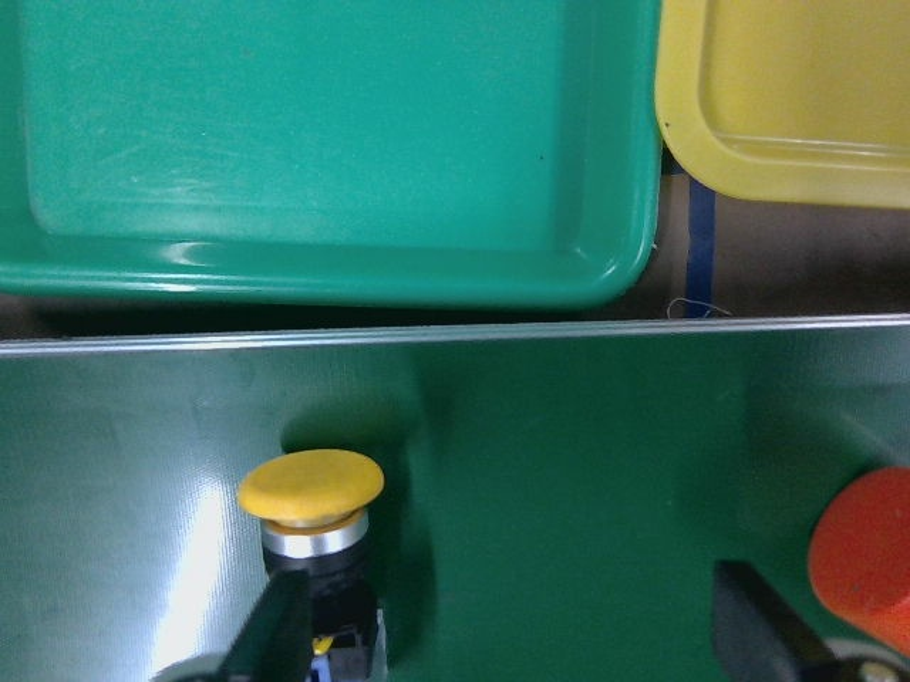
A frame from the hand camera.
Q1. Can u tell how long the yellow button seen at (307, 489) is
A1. Estimated 3.8 centimetres.

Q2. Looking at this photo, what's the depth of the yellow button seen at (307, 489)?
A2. About 17.3 centimetres from the camera.

